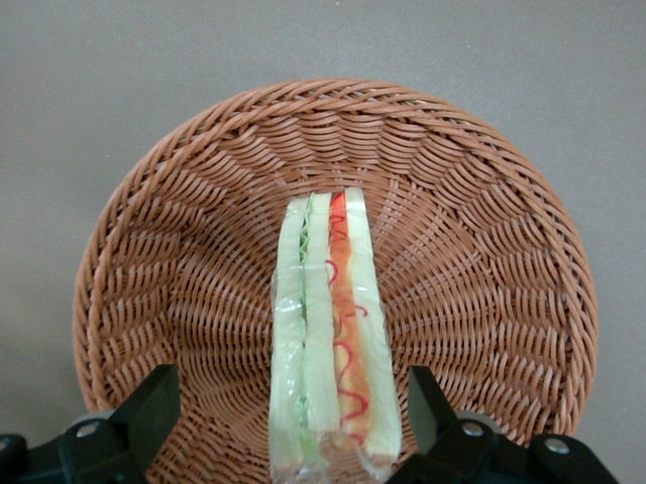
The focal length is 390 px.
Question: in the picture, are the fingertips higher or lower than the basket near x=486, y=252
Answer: Lower

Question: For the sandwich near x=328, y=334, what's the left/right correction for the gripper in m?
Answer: 0.013 m right

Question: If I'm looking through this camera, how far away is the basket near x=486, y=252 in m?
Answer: Around 0.247 m

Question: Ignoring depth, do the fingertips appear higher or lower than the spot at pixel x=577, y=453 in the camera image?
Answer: Higher

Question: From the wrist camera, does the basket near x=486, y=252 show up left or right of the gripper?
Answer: Right

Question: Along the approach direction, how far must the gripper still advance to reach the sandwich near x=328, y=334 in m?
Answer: Around 0.008 m

